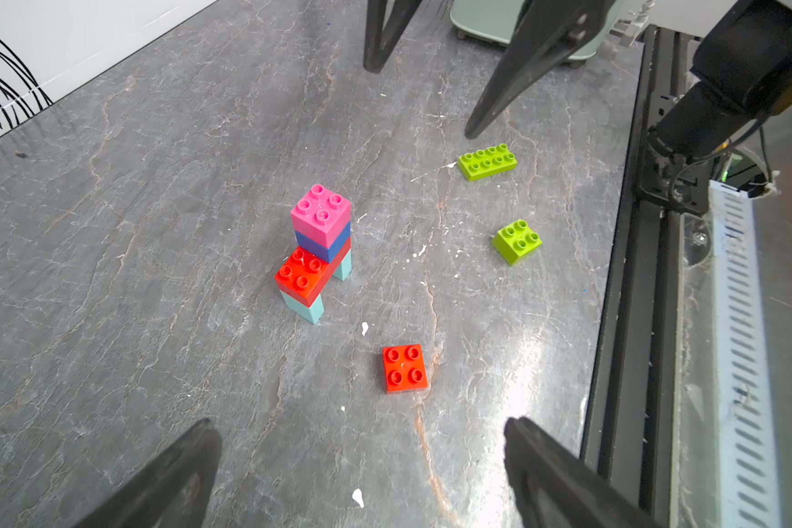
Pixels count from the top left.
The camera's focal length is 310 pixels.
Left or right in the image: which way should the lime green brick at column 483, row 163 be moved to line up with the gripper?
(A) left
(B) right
A
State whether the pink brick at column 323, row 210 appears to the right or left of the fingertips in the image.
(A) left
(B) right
A
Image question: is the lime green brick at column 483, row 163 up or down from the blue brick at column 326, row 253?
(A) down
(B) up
B
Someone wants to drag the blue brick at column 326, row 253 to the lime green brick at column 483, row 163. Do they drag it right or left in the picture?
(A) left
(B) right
B
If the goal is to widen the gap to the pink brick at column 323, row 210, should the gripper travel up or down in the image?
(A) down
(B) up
A
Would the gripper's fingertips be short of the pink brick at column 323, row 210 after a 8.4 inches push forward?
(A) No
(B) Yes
A
